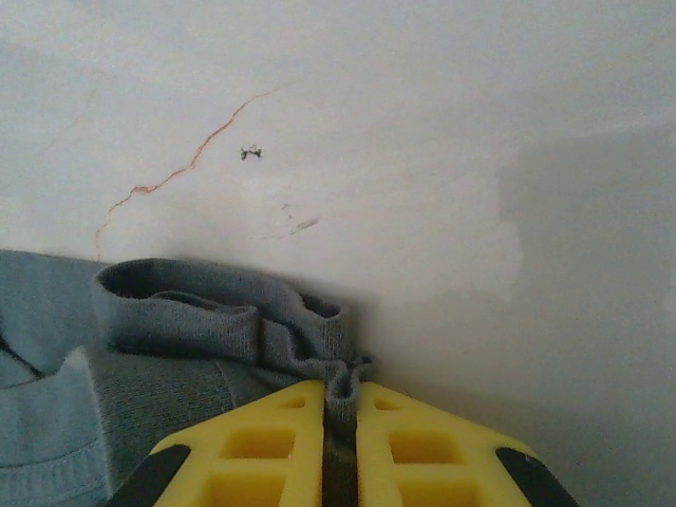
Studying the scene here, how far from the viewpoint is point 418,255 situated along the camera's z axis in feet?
0.281

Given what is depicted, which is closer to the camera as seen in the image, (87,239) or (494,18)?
(494,18)

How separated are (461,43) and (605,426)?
75 mm

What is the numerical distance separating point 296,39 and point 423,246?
0.179 ft

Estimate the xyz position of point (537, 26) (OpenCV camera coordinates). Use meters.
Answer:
(0.035, -0.039, 0.072)

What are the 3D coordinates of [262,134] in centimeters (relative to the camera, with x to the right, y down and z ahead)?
(-1.8, -2.9, 10.0)

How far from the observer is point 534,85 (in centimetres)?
7.3

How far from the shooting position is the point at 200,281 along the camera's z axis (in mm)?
110

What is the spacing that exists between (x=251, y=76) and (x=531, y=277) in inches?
3.04

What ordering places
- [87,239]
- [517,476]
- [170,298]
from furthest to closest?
[87,239] → [170,298] → [517,476]

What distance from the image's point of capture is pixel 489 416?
0.083 meters

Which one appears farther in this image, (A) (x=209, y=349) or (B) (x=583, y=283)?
(A) (x=209, y=349)

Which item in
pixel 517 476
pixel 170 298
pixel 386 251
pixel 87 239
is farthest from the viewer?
pixel 87 239

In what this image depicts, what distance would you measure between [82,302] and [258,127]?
3.67 inches

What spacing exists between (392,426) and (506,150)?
5.3 centimetres

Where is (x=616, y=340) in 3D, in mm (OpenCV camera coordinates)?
(48, 15, 71)

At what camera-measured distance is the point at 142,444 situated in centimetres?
8.8

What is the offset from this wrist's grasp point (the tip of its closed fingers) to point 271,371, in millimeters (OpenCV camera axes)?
(-17, -5, 6)

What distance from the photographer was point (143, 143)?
0.393 feet

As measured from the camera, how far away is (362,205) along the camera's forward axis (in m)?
0.090

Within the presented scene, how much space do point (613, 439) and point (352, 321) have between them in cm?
5.3

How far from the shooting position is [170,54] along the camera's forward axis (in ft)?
0.365

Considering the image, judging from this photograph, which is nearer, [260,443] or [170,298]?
[260,443]

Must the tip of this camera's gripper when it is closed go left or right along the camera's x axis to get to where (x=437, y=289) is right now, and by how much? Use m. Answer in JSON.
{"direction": "right", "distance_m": 0.019}

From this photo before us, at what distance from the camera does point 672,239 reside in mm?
66

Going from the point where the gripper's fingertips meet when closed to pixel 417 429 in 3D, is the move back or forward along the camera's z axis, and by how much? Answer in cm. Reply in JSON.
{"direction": "back", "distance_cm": 2.3}

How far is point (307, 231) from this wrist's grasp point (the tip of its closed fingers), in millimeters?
40
